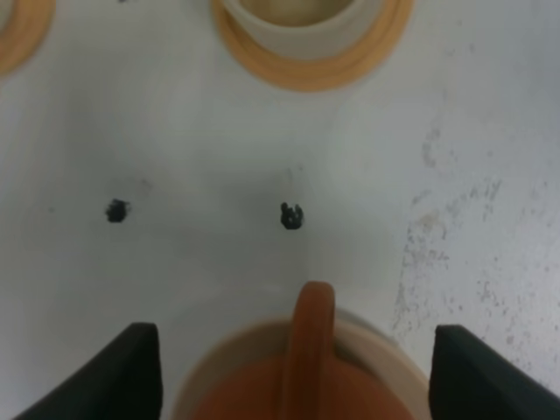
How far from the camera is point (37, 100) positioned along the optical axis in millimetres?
243

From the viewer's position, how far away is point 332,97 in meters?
0.208

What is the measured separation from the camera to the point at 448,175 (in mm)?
199

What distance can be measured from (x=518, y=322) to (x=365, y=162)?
0.265ft

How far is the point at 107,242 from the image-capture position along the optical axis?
9.38 inches

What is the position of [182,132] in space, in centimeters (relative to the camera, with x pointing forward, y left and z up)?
(22.6, 4.0, 3.1)

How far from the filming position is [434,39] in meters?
0.198

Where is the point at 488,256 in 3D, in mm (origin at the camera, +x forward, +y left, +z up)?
(198, -78, -19)

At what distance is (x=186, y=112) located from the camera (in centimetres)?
22.5

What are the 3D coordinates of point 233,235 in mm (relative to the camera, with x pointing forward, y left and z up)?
(222, 18, -12)

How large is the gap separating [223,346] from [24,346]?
10.0cm

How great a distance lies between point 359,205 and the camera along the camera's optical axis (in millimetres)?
208

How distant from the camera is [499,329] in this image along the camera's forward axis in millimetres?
198

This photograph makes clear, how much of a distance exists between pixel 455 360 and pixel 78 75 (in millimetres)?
201

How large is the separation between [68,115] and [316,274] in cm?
13.1

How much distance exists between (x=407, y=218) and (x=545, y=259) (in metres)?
0.050

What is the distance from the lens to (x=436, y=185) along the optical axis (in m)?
0.200

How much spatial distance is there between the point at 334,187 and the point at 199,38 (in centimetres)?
8.4
